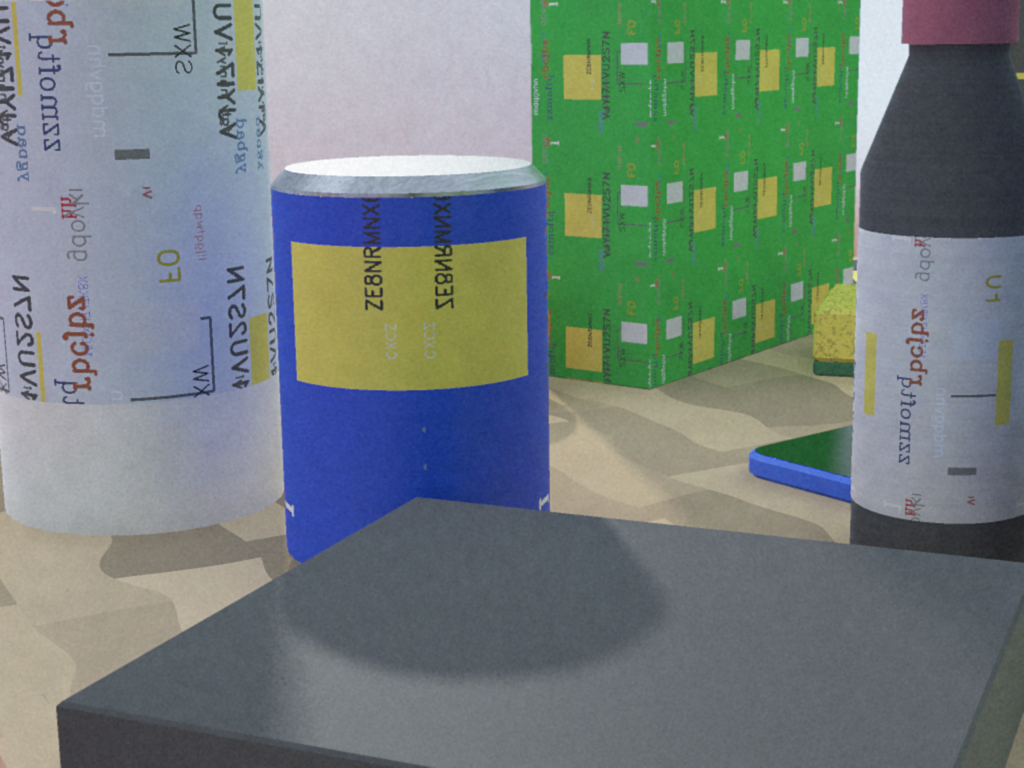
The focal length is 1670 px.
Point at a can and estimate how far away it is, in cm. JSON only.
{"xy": [409, 338], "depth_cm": 42.2}
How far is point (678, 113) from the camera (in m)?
0.674
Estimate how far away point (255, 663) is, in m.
0.315
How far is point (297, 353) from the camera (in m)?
0.437
